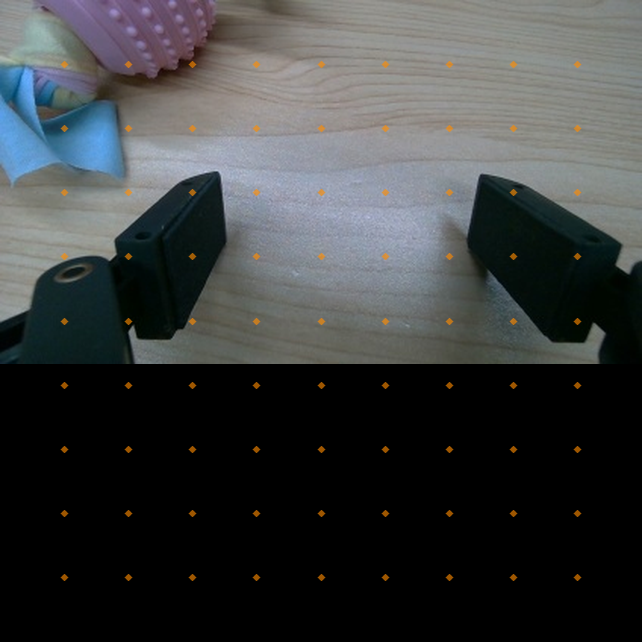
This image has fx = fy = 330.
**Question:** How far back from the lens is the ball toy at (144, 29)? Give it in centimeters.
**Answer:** 10.2

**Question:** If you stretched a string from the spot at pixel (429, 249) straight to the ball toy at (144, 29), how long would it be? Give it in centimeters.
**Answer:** 11.1

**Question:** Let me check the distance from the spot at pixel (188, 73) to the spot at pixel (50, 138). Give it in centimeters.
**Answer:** 5.2

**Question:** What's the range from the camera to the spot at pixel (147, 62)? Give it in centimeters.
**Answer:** 11.1

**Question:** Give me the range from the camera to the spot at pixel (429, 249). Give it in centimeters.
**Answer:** 9.9

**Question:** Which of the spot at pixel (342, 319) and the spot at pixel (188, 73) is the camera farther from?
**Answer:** spot at pixel (188, 73)

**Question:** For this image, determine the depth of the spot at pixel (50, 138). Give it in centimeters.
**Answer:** 10.8

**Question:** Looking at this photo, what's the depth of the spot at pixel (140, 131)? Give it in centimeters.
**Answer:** 11.8

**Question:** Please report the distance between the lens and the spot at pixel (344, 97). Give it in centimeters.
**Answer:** 12.6

